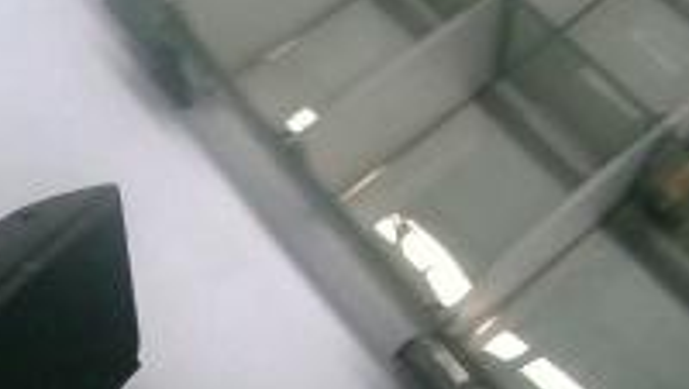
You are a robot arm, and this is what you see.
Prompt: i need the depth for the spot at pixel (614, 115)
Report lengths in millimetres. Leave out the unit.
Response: 164

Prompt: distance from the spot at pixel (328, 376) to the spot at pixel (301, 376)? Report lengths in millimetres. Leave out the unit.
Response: 7

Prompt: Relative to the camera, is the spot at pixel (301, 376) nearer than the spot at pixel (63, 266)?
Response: No.

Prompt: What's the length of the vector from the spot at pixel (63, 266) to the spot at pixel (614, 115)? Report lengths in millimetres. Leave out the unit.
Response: 127

